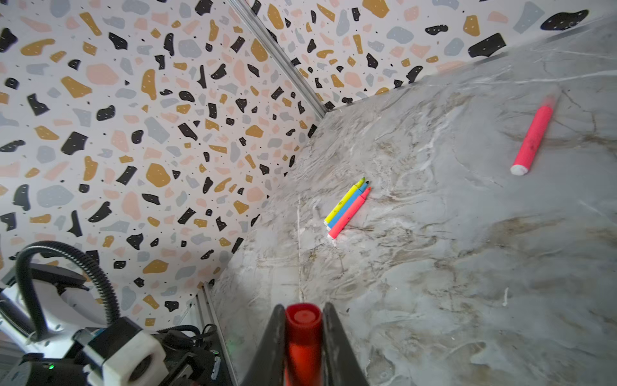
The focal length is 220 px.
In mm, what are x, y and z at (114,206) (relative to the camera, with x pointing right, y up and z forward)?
(-513, -41, 586)

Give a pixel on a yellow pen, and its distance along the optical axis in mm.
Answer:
(344, 201), 444 mm

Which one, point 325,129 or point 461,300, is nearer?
point 461,300

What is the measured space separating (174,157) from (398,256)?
65.0 centimetres

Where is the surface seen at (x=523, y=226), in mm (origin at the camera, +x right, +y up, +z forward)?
(239, -36, 236)

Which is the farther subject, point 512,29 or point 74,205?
point 74,205

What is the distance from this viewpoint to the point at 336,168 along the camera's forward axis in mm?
560

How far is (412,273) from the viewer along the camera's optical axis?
287 millimetres

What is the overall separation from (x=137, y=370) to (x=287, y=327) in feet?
0.576

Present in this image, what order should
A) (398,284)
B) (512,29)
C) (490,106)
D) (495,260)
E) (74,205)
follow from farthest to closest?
(74,205), (512,29), (490,106), (398,284), (495,260)

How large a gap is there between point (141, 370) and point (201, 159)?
1.946 ft

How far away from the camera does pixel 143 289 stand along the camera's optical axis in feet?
2.067

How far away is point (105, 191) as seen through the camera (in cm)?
57.4

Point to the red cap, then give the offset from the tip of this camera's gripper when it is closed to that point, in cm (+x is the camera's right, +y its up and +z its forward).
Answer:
(303, 321), offset (0.1, 0.6, -1.6)

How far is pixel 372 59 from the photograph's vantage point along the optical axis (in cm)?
59.6

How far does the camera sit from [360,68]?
0.639 meters

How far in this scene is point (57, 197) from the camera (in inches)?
20.85

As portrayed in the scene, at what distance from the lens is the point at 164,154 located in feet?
2.085

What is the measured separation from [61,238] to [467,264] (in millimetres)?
842
